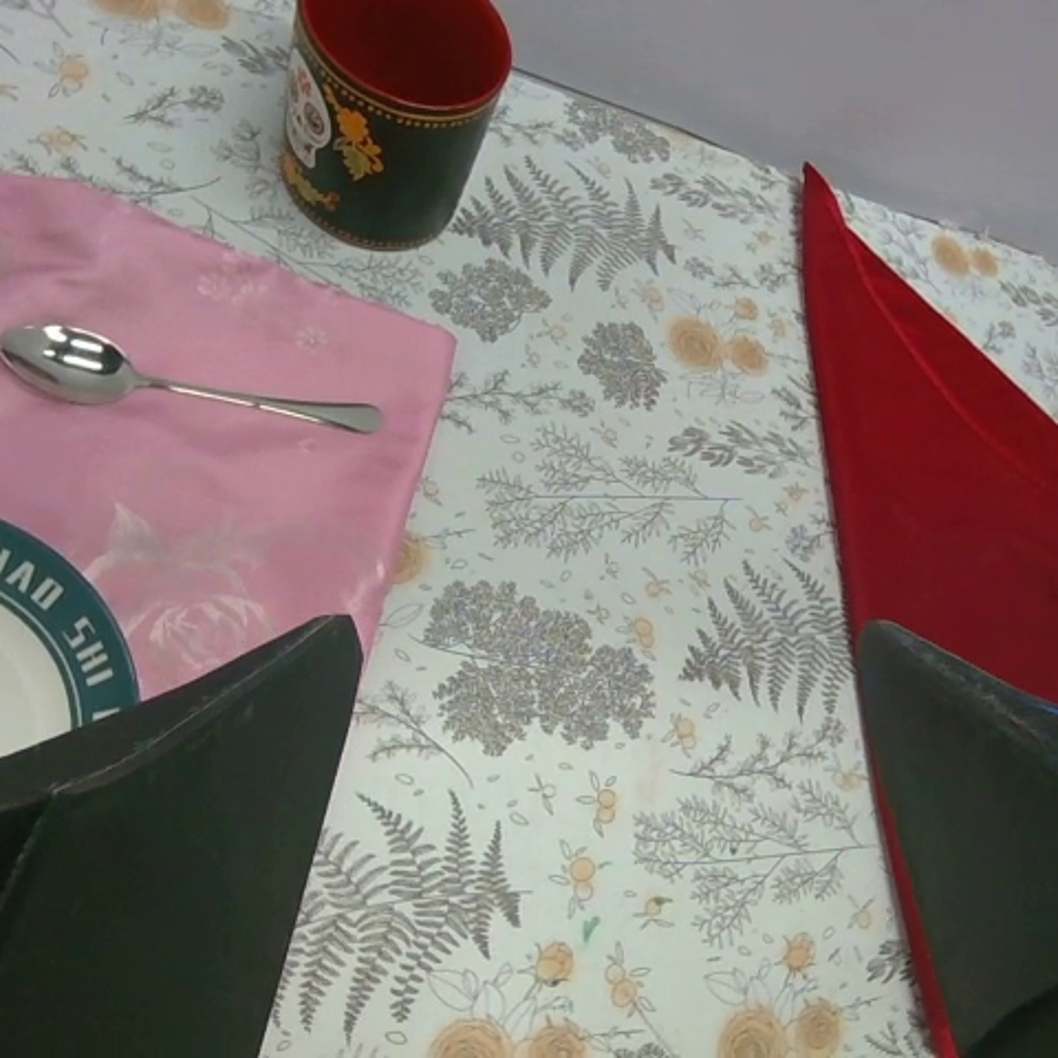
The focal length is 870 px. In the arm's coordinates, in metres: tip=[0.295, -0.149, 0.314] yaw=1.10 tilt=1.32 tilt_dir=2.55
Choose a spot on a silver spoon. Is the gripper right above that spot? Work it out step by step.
Silver spoon: at (73, 364)
Spot straight below the gripper: (329, 807)
Error right in the picture ≈ -0.141 m
Error up in the picture ≈ 0.181 m
Picture right, in the arm's axes = (cos(yaw), sin(yaw)) = (cos(1.10), sin(1.10)) = (0.454, 0.891)
Picture up, in the arm's axes = (-sin(yaw), cos(yaw)) = (-0.891, 0.454)
Move = error right · picture right + error up · picture up = -0.141 · (0.454, 0.891) + 0.181 · (-0.891, 0.454) = (-0.225, -0.043) m
Goal = tip + move = (0.295, -0.149) + (-0.225, -0.043) = (0.070, -0.192) m
Distance to move = √((-0.225)² + (-0.043)²) = 0.229 m
Lined up (within 0.02 m)? 0.229 ≥ 0.02, so no
